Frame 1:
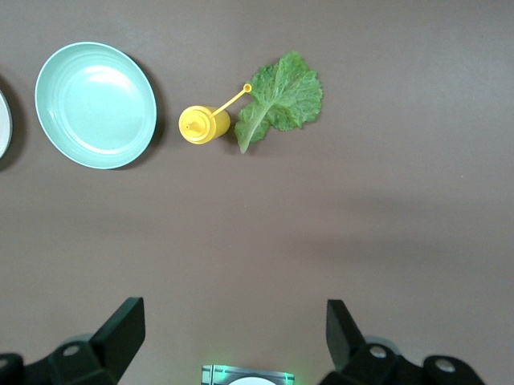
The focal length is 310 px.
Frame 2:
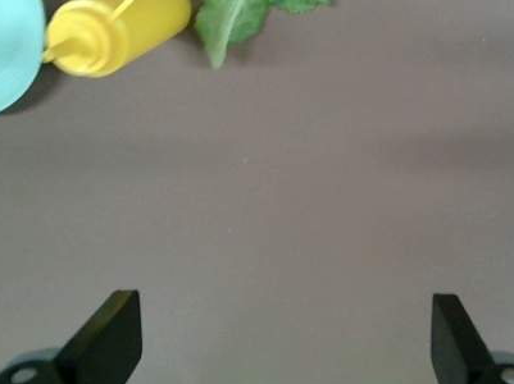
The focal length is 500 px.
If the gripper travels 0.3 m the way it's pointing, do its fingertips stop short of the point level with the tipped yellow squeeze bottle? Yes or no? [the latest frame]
No

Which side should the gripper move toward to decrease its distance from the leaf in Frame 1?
right

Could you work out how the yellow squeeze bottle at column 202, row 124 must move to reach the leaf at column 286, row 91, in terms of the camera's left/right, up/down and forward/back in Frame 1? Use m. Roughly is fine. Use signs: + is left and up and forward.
-0.11, +0.08, +0.11

